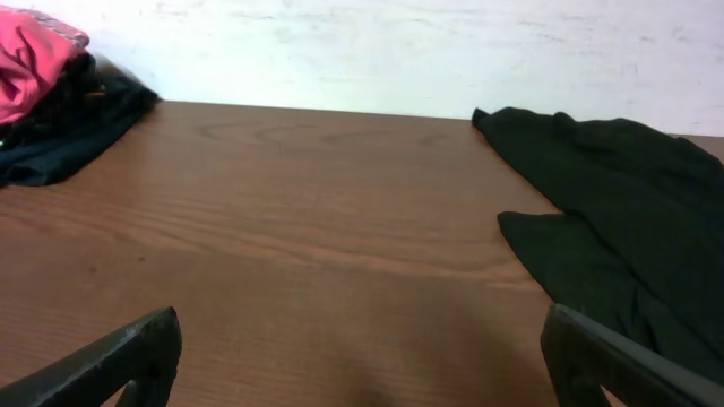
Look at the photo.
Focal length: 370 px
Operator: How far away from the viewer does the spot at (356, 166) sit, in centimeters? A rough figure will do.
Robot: about 46cm
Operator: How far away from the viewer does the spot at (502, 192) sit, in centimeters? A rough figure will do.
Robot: about 41cm
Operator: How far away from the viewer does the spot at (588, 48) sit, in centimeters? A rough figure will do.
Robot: about 48cm
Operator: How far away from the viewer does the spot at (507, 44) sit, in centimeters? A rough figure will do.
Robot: about 50cm
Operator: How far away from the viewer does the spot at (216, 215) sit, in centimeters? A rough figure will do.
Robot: about 38cm
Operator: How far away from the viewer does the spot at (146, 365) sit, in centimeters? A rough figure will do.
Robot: about 8cm
